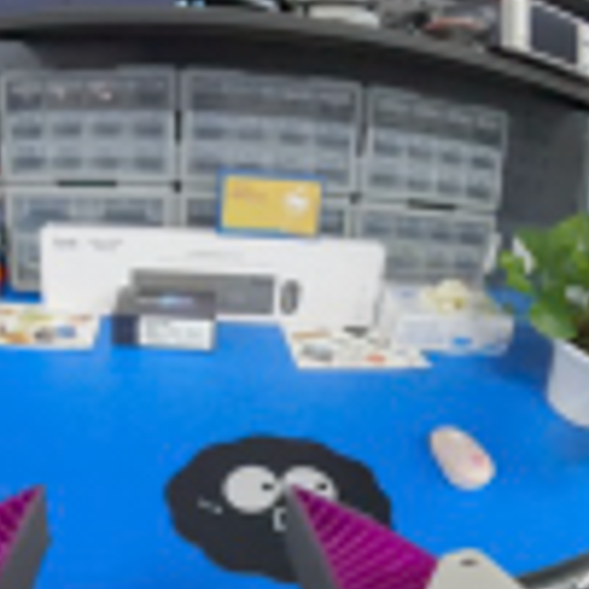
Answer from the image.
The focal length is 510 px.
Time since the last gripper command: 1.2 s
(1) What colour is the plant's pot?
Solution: The plant's pot is white.
(2) I'd like the distance from the camera to the small light-coloured mouse @ (463, 457). Report lengths in cm. Round it.
Solution: Approximately 51 cm
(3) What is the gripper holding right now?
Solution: The gripper isn't holding anything.
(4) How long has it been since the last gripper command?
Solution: It has been 1.2 seconds since the last gripper command.
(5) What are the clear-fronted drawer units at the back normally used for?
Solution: Storing small items
(6) Tell me if the box @ (271, 207) is farther away than the blue table mat @ (61, 416).
Solution: Yes
(7) I'd like to know the distance between the spot at (78, 428) and the small light-coloured mouse @ (463, 457). Report lengths in cm. Round it.
Solution: Approximately 42 cm
